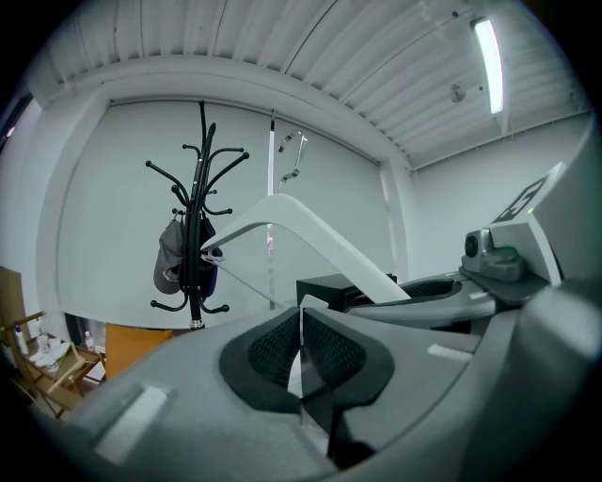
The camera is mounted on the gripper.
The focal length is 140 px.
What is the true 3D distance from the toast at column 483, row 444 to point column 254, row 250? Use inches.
I can't see the toast here.

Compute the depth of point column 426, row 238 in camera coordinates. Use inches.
approx. 86.7 inches

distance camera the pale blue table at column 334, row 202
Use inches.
No pale blue table in view, so I can't say.

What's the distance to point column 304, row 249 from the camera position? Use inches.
approx. 44.5 inches

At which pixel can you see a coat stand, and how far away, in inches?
column 198, row 198, 15.7 inches

